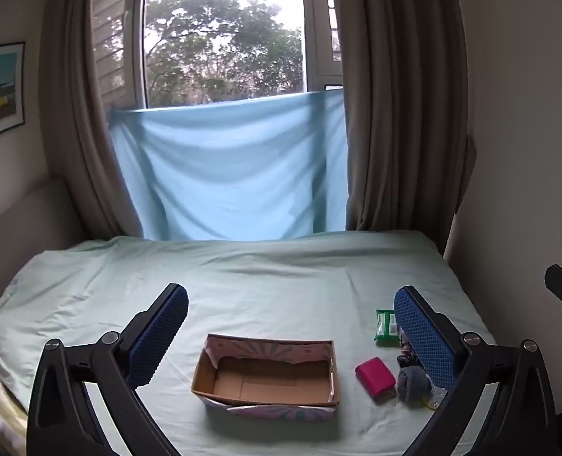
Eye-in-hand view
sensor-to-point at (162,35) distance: 84.9 centimeters
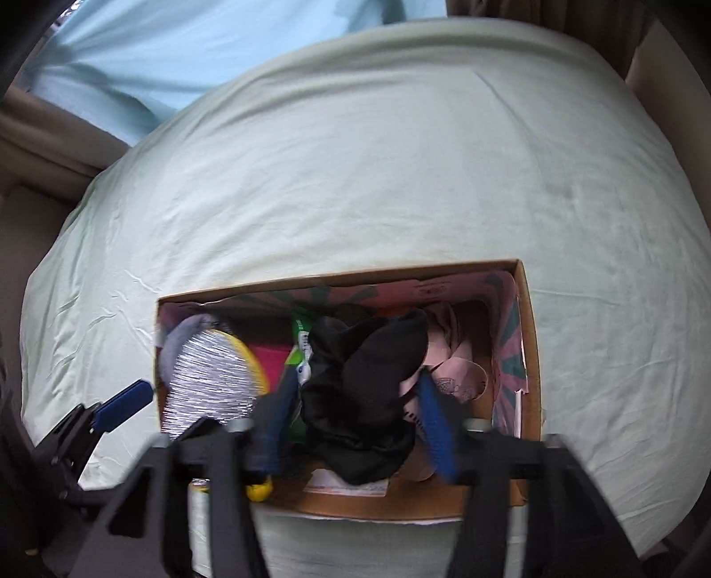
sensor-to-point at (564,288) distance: 21.7 centimeters
